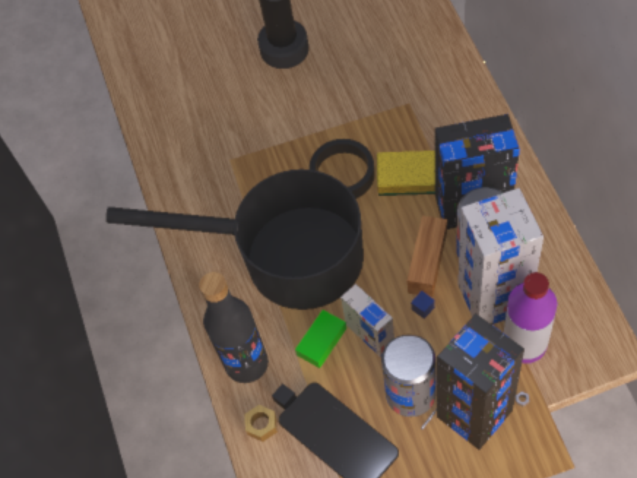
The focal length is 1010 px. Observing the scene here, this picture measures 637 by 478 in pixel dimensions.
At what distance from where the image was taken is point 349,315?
1.33 metres

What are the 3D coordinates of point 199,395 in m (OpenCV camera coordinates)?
(-0.250, 0.329, 2.134)

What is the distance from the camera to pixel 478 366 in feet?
3.65

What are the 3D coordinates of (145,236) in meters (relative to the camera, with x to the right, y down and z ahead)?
(-0.392, -0.005, 2.345)

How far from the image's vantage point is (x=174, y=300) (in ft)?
7.39

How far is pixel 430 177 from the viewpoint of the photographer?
145.1 cm

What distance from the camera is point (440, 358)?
1.12 m

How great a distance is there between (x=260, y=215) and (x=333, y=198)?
0.11m

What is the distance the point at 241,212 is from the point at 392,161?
0.24m

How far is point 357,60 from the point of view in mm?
1608

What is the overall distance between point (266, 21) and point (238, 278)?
39.8 centimetres

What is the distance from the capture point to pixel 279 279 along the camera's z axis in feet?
4.34

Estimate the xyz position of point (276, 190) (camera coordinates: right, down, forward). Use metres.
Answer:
(-0.057, -0.066, 1.425)

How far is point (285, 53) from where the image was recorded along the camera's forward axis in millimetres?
1584

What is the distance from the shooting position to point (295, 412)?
131.4cm
